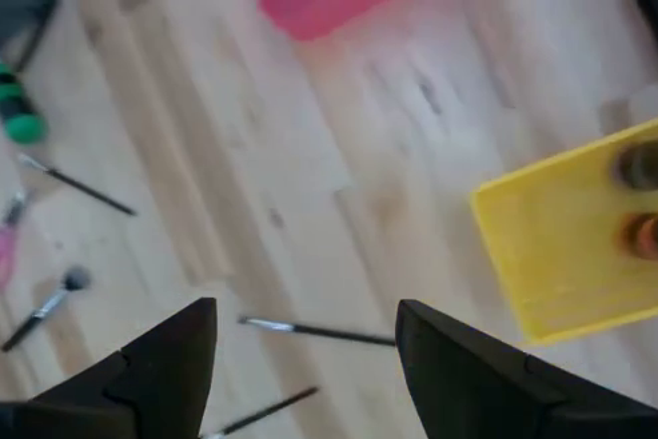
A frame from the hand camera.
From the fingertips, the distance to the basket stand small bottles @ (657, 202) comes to 13.2 inches.
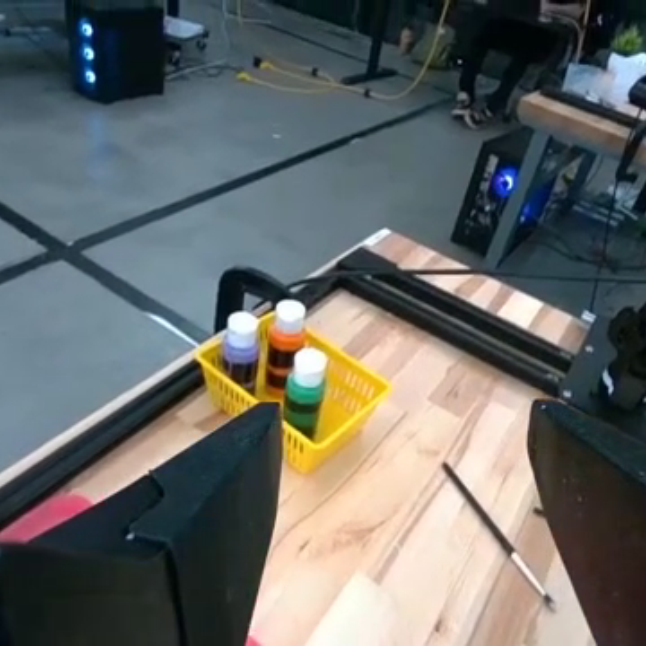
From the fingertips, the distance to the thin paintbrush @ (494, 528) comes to 17.4 inches.
